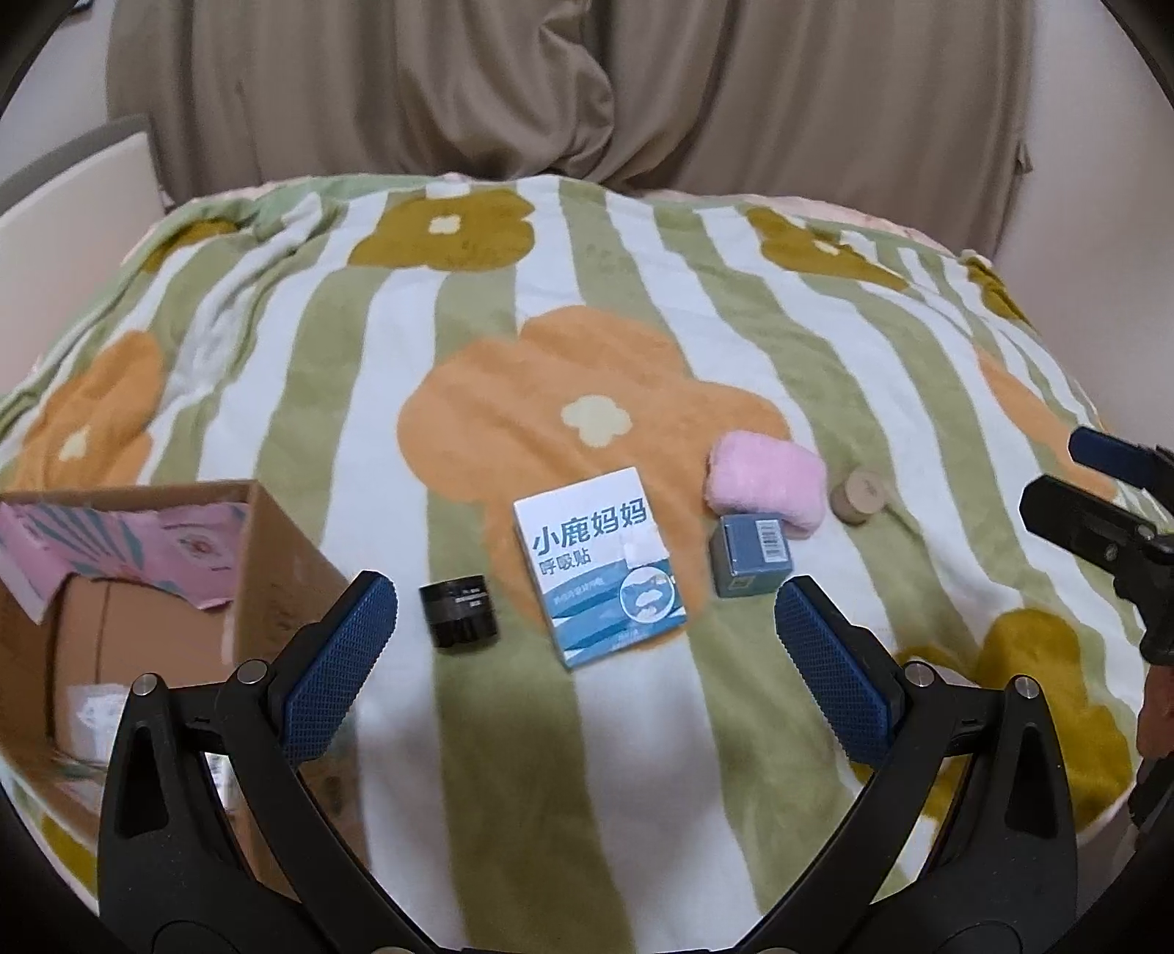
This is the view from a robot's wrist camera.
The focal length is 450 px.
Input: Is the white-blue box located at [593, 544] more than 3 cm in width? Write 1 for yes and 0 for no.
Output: 1
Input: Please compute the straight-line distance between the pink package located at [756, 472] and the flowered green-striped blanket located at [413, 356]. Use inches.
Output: 11.0 in
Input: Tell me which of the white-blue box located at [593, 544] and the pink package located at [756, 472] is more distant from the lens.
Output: the pink package
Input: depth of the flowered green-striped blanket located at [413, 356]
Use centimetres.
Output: 35.4 cm
